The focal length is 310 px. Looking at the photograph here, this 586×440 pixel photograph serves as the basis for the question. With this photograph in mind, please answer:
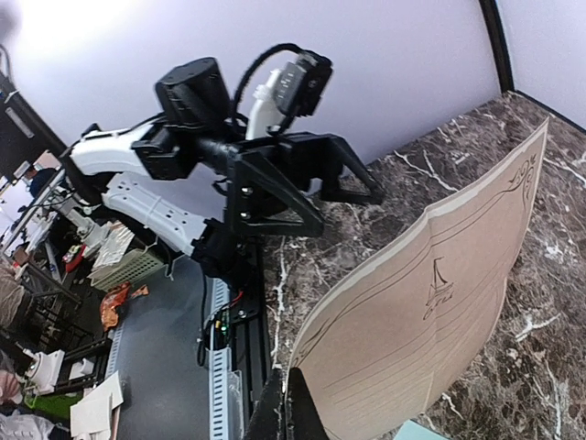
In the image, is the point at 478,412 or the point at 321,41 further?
the point at 321,41

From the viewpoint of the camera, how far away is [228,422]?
420 mm

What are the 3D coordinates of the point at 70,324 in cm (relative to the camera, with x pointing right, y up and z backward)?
(-201.7, -98.3, -238.3)

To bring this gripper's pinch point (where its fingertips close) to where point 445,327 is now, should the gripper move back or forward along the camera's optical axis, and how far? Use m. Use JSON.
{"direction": "forward", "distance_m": 0.028}

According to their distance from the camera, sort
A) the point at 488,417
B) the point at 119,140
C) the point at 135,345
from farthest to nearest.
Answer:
the point at 135,345 → the point at 119,140 → the point at 488,417

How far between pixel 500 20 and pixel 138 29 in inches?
30.51

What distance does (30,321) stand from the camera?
78.13 inches

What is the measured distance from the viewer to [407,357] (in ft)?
0.386

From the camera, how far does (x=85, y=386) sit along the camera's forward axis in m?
0.638

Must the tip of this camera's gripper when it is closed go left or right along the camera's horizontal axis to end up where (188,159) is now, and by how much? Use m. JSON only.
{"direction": "left", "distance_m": 0.109}

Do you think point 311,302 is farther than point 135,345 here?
No

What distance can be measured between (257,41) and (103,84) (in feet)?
1.079

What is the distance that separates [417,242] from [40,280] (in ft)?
12.078

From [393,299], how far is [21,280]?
10.290ft

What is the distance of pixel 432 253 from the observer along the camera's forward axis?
10.1cm

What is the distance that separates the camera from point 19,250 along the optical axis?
8.042 ft

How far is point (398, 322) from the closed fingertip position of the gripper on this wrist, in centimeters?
4.5

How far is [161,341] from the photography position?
0.631 m

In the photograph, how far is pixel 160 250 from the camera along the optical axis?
2.667 ft

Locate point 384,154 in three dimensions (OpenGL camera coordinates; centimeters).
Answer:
(23.7, 15.7, -71.1)

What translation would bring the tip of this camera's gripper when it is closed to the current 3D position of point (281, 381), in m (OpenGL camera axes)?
(-0.001, 0.006, 0.012)

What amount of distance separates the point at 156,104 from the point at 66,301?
3.282m

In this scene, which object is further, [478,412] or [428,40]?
[428,40]

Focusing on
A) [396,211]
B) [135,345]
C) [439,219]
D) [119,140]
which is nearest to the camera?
[439,219]

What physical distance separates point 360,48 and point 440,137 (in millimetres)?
255

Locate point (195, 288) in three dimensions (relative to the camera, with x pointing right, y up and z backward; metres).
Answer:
(-0.206, -0.156, -0.696)

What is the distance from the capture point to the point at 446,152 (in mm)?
567
